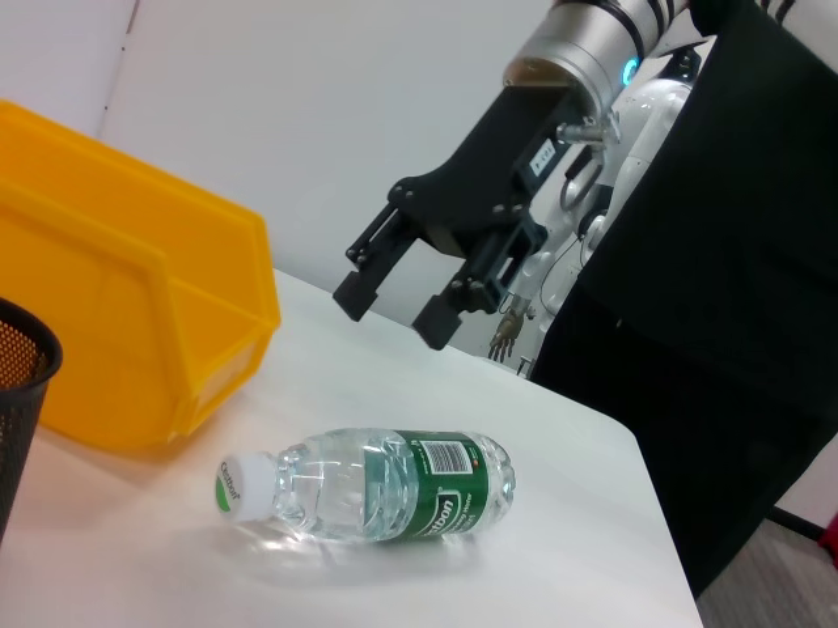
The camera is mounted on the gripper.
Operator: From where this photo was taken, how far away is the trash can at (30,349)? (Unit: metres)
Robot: That's 0.301m.
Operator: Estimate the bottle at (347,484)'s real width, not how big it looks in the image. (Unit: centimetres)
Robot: I'd estimate 5.7cm.
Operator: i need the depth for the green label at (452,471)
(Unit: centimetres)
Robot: The depth is 43.5cm.
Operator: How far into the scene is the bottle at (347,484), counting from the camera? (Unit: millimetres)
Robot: The depth is 400mm.
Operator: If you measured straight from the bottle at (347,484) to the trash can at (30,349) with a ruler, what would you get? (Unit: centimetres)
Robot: ~16.5cm
